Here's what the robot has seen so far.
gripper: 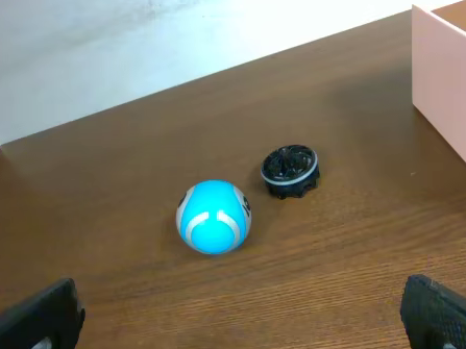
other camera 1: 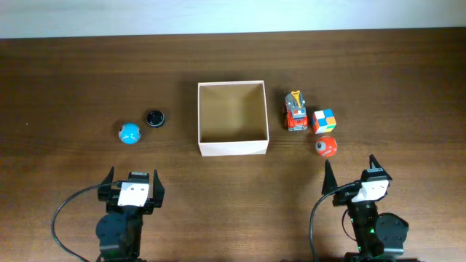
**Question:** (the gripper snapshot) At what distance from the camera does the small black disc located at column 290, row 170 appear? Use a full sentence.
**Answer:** The depth of the small black disc located at column 290, row 170 is 30.2 centimetres.

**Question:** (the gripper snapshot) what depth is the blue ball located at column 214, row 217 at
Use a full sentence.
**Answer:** The distance from the camera to the blue ball located at column 214, row 217 comes out to 25.1 centimetres.

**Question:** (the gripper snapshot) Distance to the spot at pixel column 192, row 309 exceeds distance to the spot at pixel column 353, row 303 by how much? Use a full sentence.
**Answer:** The additional distance from the camera to the spot at pixel column 192, row 309, beyond the spot at pixel column 353, row 303, is 3.9 centimetres.

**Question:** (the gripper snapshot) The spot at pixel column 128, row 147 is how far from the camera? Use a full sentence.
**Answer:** In camera coordinates, the spot at pixel column 128, row 147 has a depth of 49.2 centimetres.

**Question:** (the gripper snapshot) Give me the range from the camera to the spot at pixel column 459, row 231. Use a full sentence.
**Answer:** The camera depth at the spot at pixel column 459, row 231 is 22.5 centimetres.

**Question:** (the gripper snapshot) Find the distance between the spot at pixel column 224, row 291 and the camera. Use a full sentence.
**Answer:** The camera sees the spot at pixel column 224, row 291 at a depth of 25.7 centimetres.

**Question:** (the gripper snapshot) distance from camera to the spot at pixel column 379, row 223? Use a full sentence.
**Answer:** From where the picture was taken, the spot at pixel column 379, row 223 is about 25.3 centimetres away.

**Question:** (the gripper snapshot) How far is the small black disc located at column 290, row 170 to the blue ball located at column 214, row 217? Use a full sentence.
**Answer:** Between the small black disc located at column 290, row 170 and the blue ball located at column 214, row 217, the distance is 9.0 centimetres.

